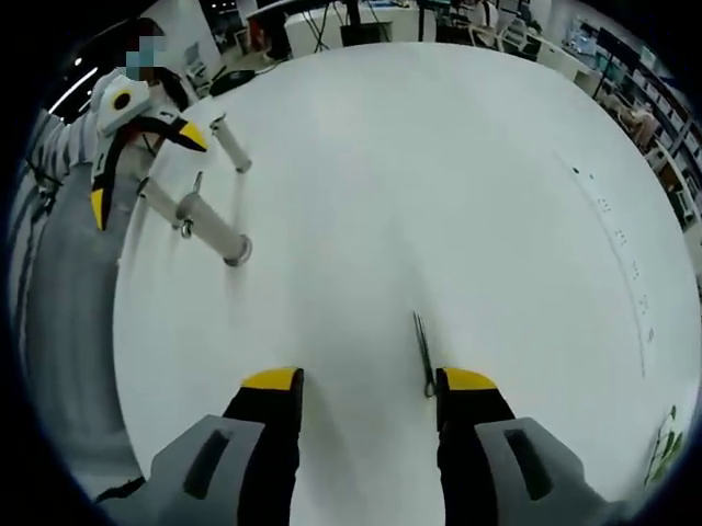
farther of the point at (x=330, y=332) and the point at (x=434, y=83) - The point at (x=434, y=83).
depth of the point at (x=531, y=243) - 15 cm.
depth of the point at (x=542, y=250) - 14 cm.
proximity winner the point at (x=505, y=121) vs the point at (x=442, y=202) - The point at (x=442, y=202).
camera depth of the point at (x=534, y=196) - 16 cm.
